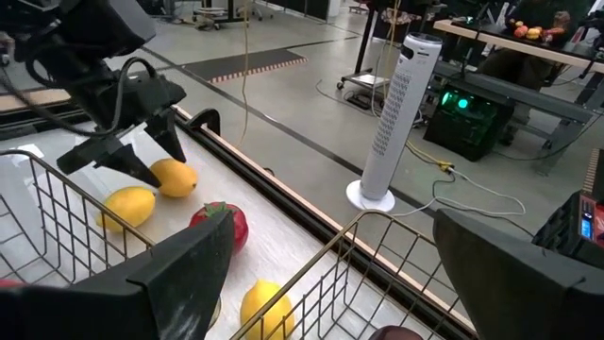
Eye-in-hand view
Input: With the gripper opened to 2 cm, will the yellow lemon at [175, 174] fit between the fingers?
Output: No.
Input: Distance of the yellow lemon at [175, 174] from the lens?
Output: 43.4 cm.
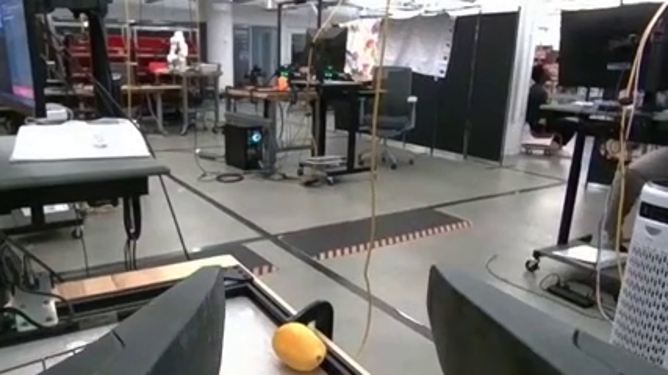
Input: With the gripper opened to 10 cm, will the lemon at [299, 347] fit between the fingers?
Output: Yes.
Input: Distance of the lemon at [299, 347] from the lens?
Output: 61.5 cm.
